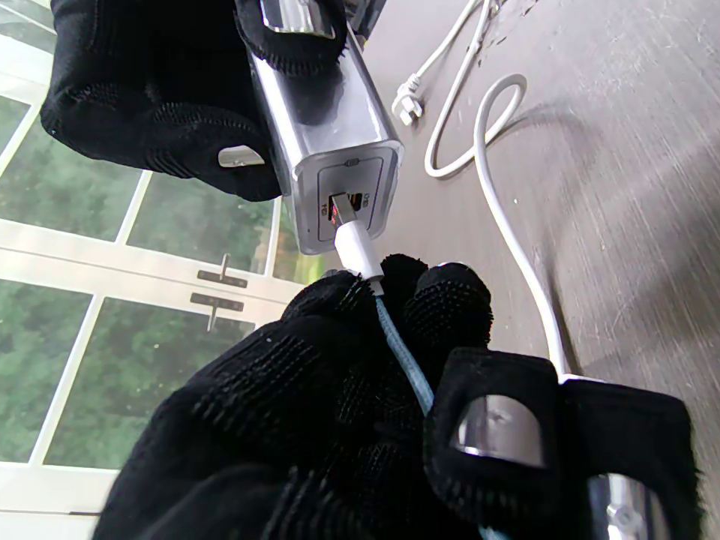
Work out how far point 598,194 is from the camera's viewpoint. 20.0 cm
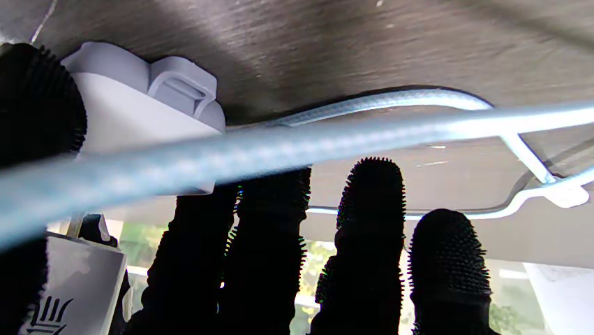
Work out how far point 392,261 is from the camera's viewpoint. 11.6 cm
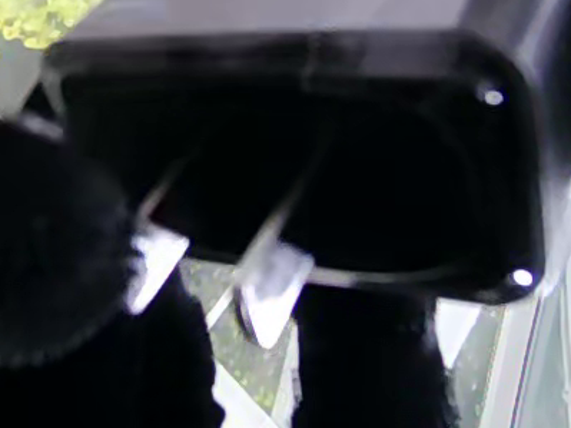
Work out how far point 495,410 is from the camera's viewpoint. 130.2 cm
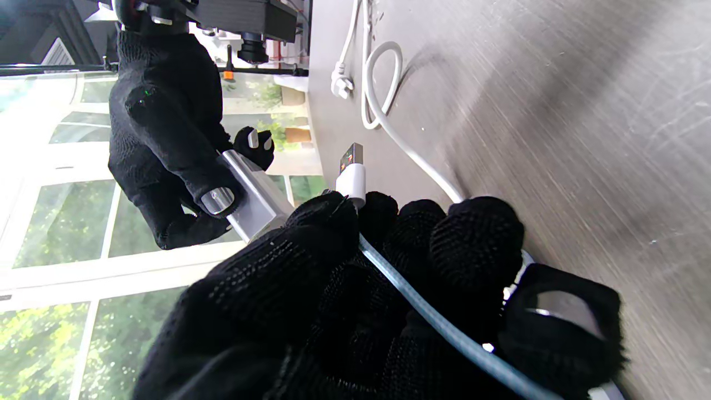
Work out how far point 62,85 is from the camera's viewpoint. 74.6 cm
